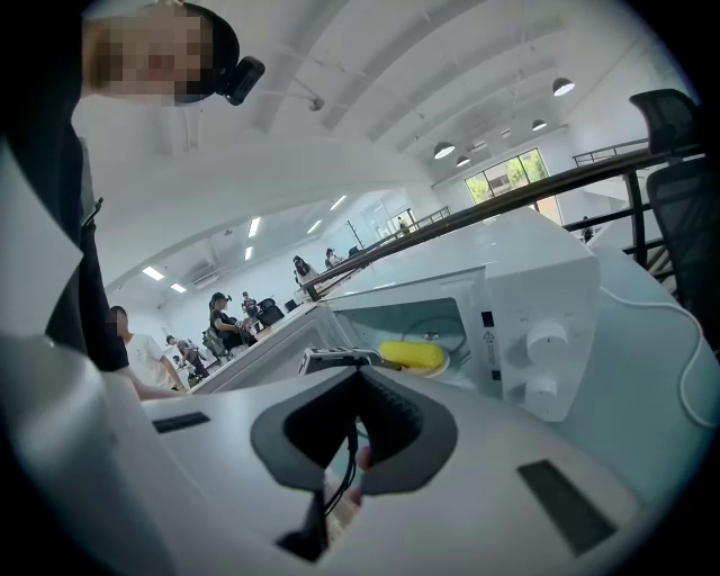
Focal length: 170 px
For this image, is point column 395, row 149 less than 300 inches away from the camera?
yes
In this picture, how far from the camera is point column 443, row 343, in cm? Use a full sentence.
The depth of point column 443, row 343 is 35.9 centimetres.
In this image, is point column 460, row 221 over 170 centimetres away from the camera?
no
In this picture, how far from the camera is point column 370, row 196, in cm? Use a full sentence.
The depth of point column 370, row 196 is 474.3 centimetres.
